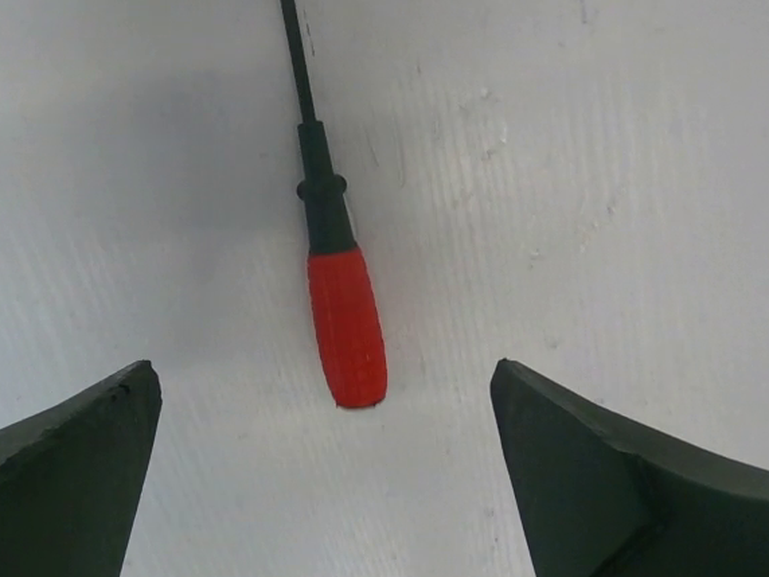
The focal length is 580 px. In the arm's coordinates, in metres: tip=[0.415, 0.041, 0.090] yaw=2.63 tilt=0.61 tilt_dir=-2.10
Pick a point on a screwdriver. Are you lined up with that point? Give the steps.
Screwdriver: at (346, 316)
Spot straight below the gripper: (328, 318)
Offset right in the picture ≈ 0.005 m
Offset up in the picture ≈ 0.001 m
Picture right, in the arm's axes = (cos(yaw), sin(yaw)) = (cos(2.63), sin(2.63)) = (-0.872, 0.490)
Picture up, in the arm's axes = (-sin(yaw), cos(yaw)) = (-0.490, -0.872)
Move = offset right × picture right + offset up × picture up = 0.005 × (-0.872, 0.490) + 0.001 × (-0.490, -0.872) = (-0.005, 0.002) m
New position = tip + move = (0.415, 0.041) + (-0.005, 0.002) = (0.410, 0.043) m
Distance to move = √((-0.005)² + 0.002²) = 0.005 m
Lined up (within 0.02 m)? 0.005 < 0.02, so yes
